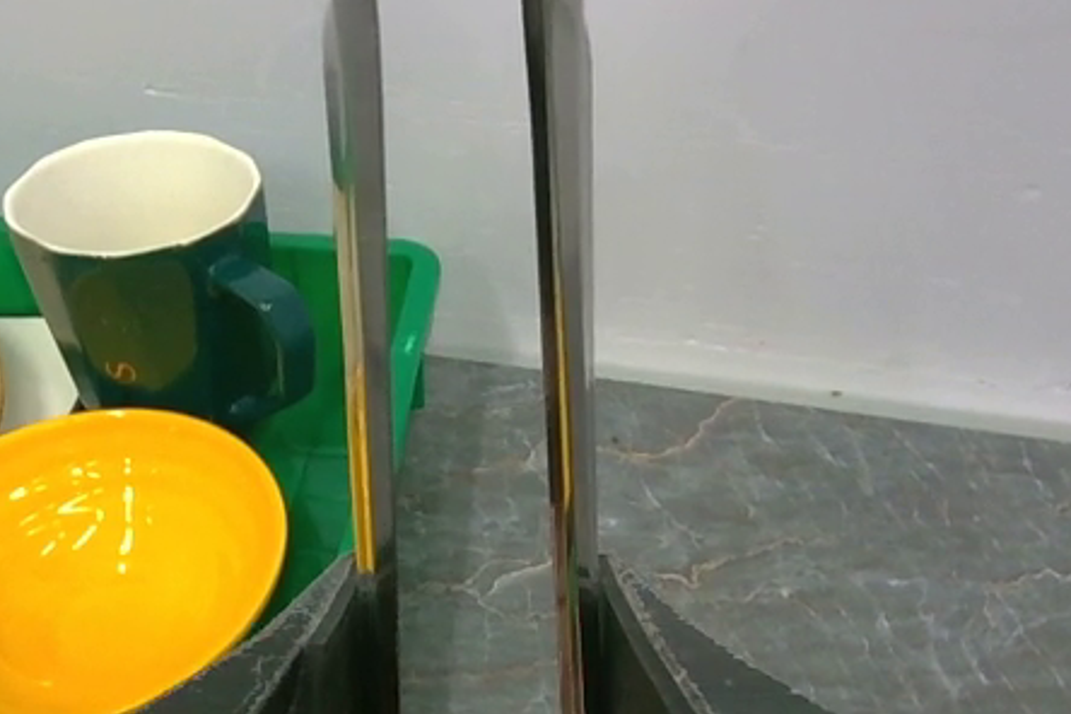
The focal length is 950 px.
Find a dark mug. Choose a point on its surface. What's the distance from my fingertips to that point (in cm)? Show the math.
Where the fingertips would meet: at (485, 582), depth ≈ 14.9 cm
Dark mug: at (153, 268), depth ≈ 29.6 cm
Ahead = object depth − fingertip depth = 29.6 − 14.9 = 14.7 cm
Right of the fingertips ≈ -10.7 cm
Down from the fingertips ≈ -7.8 cm
Distance = √(ahead² + right² + down²) = √(14.7² + (-10.7)² + (-7.8)²) = 19.8 cm
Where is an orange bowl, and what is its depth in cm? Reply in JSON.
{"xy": [68, 558], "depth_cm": 30.5}
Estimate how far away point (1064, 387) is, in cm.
43.3
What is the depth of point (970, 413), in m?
0.440
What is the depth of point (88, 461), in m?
0.317
